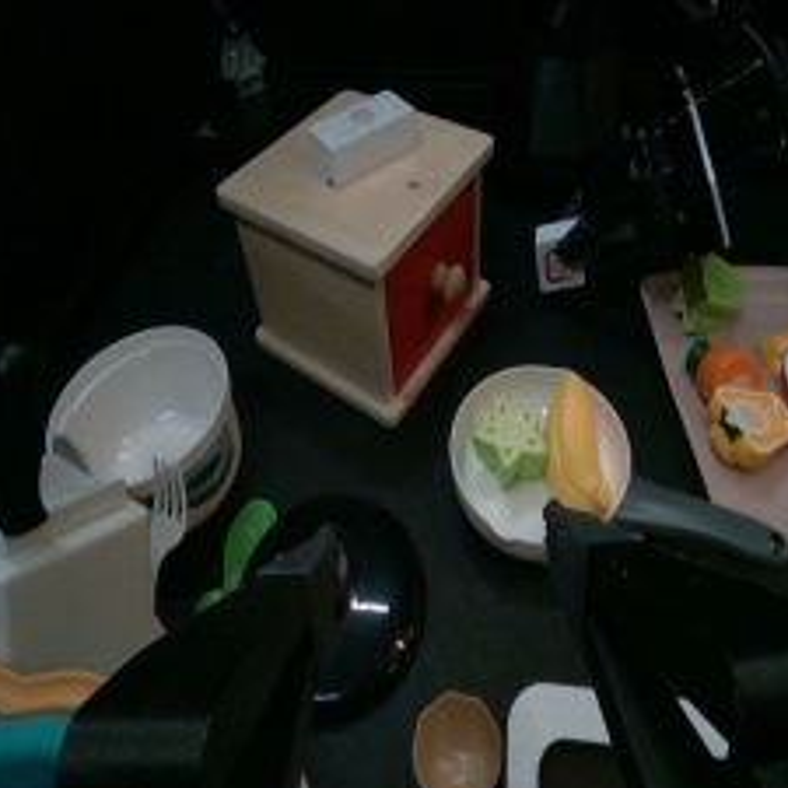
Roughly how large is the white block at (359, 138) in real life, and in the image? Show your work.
Actual size ≈ 7.7 cm
Opposite edges: (317, 159), (414, 111)
Apparent size = sqrt((414 - 317)^2 + (159 - 111)^2) = 108 px
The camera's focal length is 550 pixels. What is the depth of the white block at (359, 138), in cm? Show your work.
Depth = focal length * actual size / apparent size = 550 * 7.7 / 108 = 39.2 cm
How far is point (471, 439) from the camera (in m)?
0.380
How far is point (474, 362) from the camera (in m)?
0.452
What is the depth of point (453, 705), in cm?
27.9
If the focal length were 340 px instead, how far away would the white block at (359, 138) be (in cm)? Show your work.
Depth = focal length * actual size / apparent size = 340 * 7.7 / 108 = 24.2 cm
